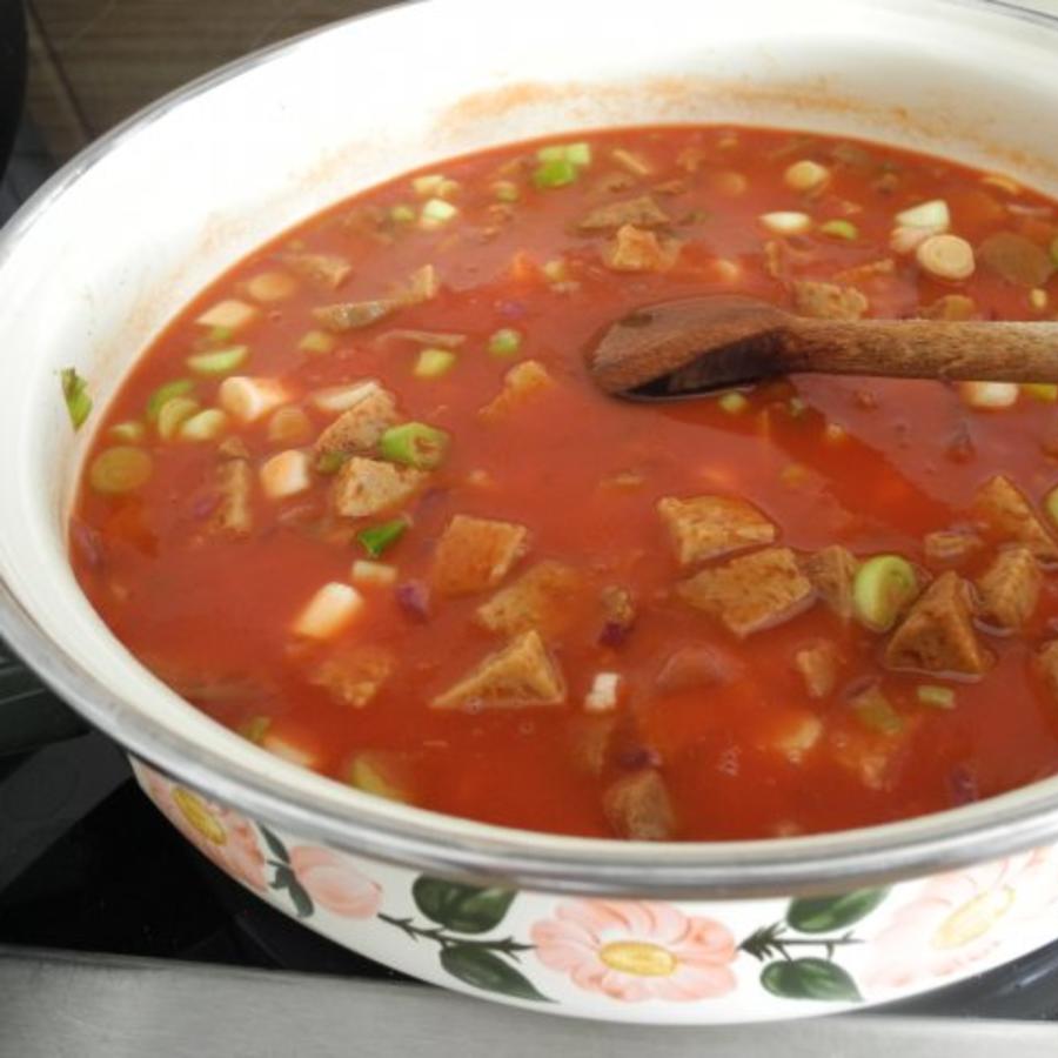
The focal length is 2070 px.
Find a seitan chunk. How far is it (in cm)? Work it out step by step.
Position in the image: (750, 590)
Edges: (682, 597), (811, 584)
Span in the image = √((811 − 682)² + (597 − 584)²) = 130 px
True span ≈ 2.8 cm
Distance = focal length × true span ÷ span in the image = 2070 × 2.8 ÷ 130 = 44.6 cm
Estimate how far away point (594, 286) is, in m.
0.55
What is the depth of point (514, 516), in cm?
47.0
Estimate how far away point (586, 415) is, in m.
0.50
